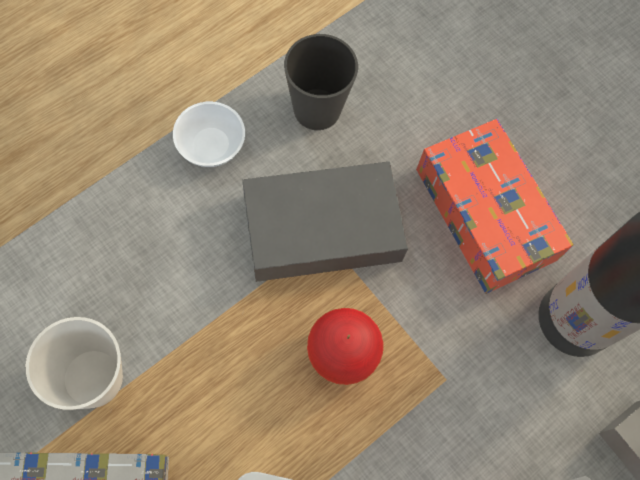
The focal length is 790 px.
| point 266,461 z distance from camera | 32.9 in |
| depth of the box located at 324,221 | 34.8 in |
| point 89,458 compared to point 491,127, nearer | point 89,458 |
